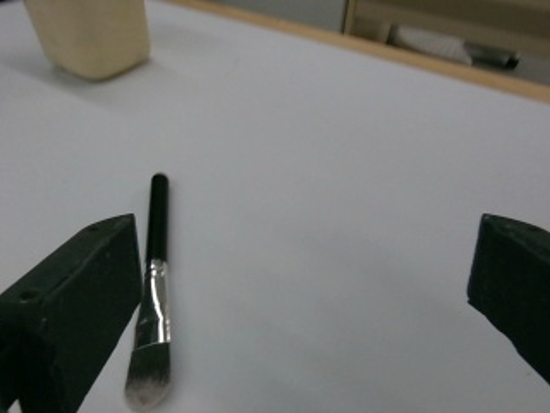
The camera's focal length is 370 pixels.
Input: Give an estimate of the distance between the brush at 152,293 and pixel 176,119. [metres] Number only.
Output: 0.169
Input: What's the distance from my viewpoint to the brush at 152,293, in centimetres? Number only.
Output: 18.6
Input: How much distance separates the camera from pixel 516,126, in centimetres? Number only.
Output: 31.9
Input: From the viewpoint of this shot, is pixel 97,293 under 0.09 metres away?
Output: yep
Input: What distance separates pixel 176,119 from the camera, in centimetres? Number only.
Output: 30.8
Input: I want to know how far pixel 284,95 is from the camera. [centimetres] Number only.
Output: 34.3
